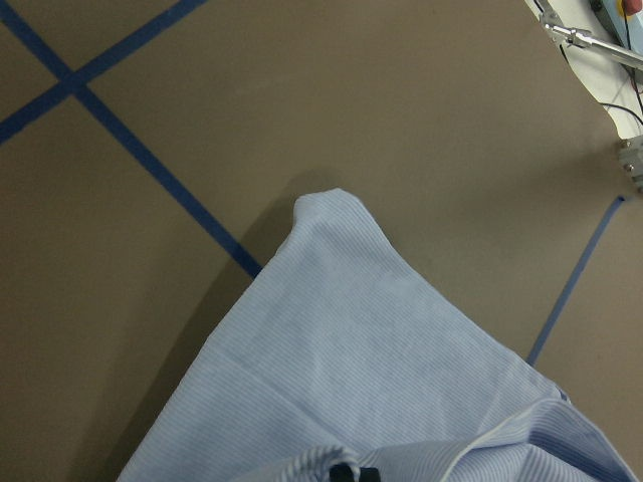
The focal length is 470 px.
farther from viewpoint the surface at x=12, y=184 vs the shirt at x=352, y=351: shirt at x=352, y=351
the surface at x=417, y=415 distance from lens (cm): 34.4
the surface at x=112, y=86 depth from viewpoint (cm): 29.3
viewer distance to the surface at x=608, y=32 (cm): 71.1
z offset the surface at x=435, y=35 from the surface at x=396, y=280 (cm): 8.1
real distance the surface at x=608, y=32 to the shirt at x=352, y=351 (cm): 69.7
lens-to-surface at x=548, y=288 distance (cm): 43.7
